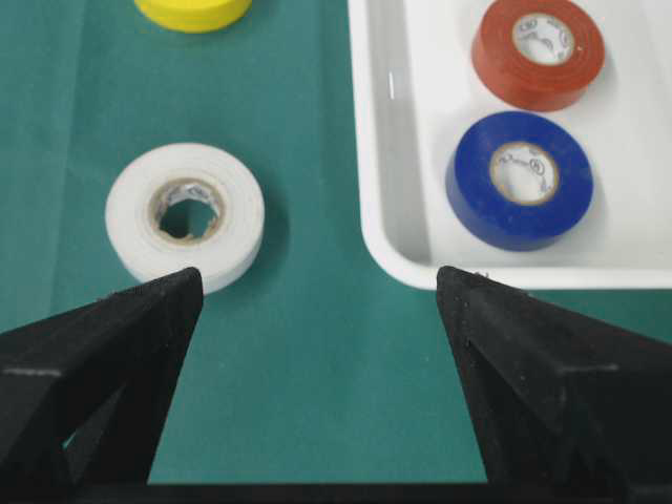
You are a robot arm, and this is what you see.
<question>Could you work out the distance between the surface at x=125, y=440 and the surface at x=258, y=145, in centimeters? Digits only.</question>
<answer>26</answer>
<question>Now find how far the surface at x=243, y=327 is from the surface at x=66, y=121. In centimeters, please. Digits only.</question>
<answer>15</answer>
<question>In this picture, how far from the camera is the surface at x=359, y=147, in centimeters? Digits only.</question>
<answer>33</answer>
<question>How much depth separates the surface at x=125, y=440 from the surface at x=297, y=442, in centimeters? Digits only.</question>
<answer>19</answer>
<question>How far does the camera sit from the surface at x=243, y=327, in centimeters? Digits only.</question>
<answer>33</answer>
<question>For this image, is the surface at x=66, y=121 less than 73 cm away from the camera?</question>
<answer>yes</answer>
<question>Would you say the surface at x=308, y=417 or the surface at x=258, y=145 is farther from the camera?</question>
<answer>surface at x=258, y=145</answer>
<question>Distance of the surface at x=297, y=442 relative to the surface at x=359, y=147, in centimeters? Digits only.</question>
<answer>14</answer>
